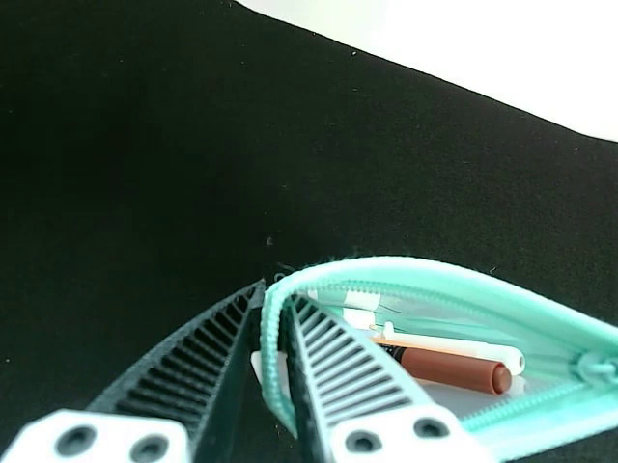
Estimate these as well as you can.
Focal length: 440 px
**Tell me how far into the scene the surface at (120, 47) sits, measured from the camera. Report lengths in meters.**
Depth: 0.291 m.

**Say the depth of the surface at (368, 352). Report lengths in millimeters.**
It's 97 mm away.

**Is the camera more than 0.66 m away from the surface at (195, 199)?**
No.

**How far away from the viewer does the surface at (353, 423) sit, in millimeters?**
It's about 74 mm away.

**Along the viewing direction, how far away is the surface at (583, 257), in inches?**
Roughly 13.5 in.

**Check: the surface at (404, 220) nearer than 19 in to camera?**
Yes.

